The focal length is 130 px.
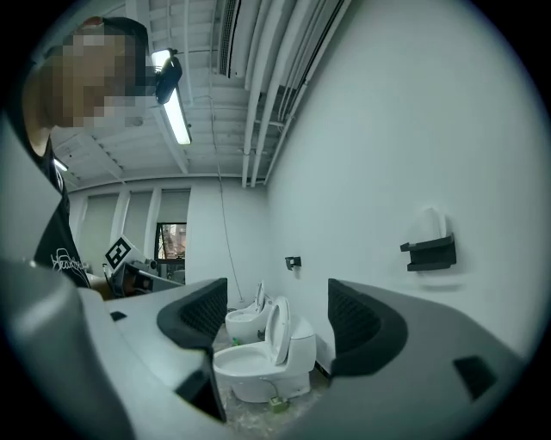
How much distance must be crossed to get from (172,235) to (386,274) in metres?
3.143

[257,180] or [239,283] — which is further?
[257,180]

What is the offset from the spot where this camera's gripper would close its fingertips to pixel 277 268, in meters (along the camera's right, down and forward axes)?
(0.045, 0.755, 1.855)

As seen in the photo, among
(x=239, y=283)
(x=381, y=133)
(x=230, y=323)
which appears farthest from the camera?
(x=239, y=283)

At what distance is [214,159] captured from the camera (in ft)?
7.213

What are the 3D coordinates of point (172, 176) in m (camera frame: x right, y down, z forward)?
(-2.061, -0.821, 2.151)

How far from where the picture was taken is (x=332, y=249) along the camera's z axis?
791 millimetres

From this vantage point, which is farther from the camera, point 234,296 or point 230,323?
point 234,296

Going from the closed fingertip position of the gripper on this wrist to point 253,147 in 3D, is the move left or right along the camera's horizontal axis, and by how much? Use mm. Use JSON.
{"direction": "left", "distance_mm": 318}

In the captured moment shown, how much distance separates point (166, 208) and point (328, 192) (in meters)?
2.974

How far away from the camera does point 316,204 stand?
0.983 meters

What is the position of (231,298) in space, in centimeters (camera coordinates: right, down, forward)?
(-73.1, 135.2, 189.1)

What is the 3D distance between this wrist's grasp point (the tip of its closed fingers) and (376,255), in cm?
61.1

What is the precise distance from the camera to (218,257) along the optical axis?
2065mm

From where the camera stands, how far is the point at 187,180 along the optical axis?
93.20 inches

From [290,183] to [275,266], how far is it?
134.7cm

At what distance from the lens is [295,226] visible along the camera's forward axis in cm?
135.1

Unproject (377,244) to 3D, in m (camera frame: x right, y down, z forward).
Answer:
(0.456, 0.121, 0.486)

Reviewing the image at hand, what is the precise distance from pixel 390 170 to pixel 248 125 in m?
1.460

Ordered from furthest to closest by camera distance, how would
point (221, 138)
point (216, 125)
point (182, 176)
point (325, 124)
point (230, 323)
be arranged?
point (182, 176) → point (221, 138) → point (216, 125) → point (230, 323) → point (325, 124)

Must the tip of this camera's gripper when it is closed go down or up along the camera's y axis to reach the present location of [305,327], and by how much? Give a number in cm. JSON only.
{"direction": "down", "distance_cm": 66.8}

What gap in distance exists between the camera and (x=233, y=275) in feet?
6.661

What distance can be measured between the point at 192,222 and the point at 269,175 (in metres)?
1.698

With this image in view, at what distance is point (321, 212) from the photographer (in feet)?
3.012

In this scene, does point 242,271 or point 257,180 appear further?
point 257,180

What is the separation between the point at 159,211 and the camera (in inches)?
85.85

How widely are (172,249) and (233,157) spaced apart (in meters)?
2.194
